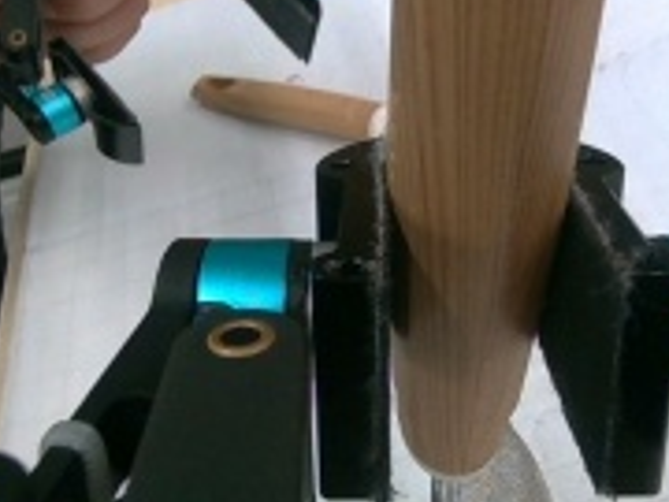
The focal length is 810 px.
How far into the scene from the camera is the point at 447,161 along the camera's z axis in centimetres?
8.2

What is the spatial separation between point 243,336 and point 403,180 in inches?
1.06

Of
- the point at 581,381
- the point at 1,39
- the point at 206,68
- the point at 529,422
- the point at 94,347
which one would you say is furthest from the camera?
the point at 206,68

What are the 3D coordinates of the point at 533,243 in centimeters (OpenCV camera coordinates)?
(2.2, -0.1, 8.9)

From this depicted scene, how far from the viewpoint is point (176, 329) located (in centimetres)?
7.9

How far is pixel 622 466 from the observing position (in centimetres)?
8.4

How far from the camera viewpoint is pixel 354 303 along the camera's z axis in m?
0.077

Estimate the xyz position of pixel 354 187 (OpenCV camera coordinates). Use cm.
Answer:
(0.3, -0.7, 9.4)

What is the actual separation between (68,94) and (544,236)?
19.0cm

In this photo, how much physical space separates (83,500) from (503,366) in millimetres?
55

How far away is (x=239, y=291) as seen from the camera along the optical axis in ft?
0.268

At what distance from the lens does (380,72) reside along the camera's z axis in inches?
16.78

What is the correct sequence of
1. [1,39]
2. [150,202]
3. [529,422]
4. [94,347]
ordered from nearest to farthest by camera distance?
[1,39] < [529,422] < [94,347] < [150,202]

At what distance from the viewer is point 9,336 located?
0.359 m

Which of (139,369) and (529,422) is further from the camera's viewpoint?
(529,422)

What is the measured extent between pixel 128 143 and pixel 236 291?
0.173 meters

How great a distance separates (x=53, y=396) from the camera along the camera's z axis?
33.1 centimetres

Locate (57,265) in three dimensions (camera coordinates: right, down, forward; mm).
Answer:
(-127, 6, 382)

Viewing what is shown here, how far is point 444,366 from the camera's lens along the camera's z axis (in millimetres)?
102

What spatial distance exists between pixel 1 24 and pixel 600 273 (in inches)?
8.80

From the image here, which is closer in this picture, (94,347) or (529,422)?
(529,422)

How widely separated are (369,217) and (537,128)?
0.066 feet

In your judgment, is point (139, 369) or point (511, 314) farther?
point (511, 314)
